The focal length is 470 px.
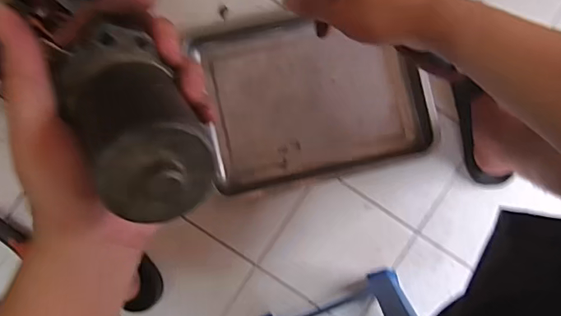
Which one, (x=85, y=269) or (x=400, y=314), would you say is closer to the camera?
(x=85, y=269)

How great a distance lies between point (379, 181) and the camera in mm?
804

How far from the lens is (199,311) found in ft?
2.582

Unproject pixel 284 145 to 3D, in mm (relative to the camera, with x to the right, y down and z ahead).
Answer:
(6, -22, 813)

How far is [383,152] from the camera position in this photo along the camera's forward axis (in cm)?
80.2

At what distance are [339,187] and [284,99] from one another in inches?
6.97

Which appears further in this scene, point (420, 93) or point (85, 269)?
point (420, 93)

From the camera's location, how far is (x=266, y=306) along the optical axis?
0.797 meters

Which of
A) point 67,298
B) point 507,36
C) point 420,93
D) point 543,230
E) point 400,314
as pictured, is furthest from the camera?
point 420,93

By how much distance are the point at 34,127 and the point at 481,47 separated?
276 millimetres

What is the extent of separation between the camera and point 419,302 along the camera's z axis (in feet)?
2.587

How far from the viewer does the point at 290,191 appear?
2.658ft

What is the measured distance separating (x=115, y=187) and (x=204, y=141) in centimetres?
3.8

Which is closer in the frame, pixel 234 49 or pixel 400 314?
pixel 400 314

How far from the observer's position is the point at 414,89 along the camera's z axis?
2.565ft

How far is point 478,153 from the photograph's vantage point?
76.9 cm

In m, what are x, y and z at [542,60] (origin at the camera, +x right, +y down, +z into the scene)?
(0.168, -0.062, 0.302)

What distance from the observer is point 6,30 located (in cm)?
20.0

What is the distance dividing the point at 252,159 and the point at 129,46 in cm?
58.2

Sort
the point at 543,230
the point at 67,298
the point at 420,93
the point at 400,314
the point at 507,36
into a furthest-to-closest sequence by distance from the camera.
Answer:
the point at 420,93 → the point at 400,314 → the point at 543,230 → the point at 507,36 → the point at 67,298

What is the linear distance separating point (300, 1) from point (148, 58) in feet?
0.660

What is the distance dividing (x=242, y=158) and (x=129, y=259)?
1.762 feet

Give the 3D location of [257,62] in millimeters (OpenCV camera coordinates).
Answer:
(-40, -163, 804)
